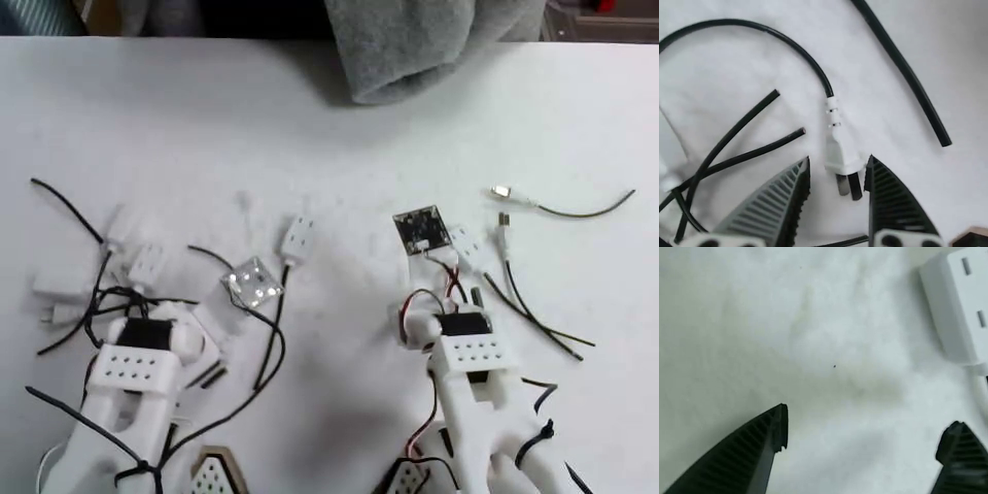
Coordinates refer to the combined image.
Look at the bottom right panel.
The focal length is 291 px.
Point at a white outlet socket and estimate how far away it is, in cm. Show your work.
Position in the image: (974, 300)
Edge pixels: (961, 249), (986, 360)
Size in the image = √((986 - 961)² + (360 - 249)²) = 114 px
Actual size ≈ 4.8 cm
Distance from the camera = focal length · actual size / size in the image = 291 · 4.8 / 114 = 12.3 cm
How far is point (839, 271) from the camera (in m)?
0.139
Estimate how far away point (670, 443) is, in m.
0.136
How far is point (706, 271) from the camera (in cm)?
13.4
